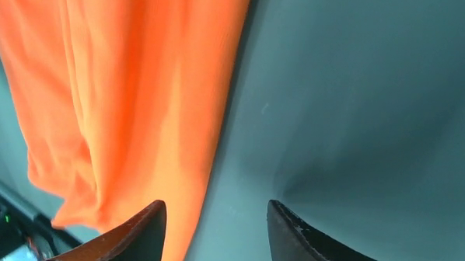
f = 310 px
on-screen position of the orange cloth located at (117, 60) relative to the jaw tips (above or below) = Above.
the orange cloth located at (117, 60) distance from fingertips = 87 mm.
